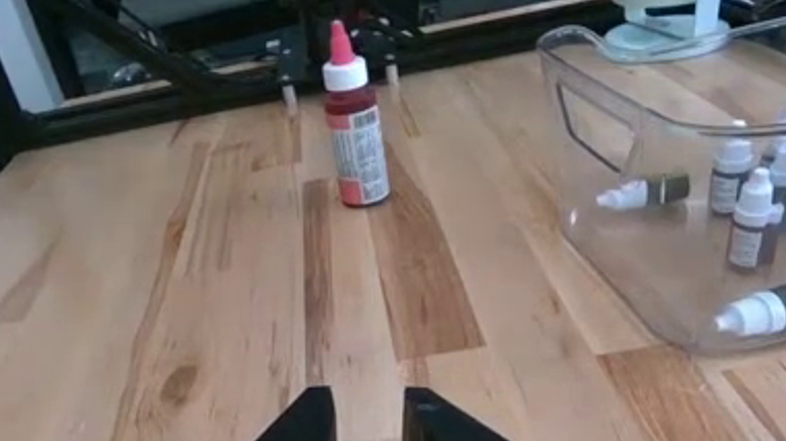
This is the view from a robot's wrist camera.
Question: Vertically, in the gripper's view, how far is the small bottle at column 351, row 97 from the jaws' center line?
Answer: 0.026 meters up

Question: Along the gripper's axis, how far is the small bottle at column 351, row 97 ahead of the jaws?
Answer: 0.349 meters

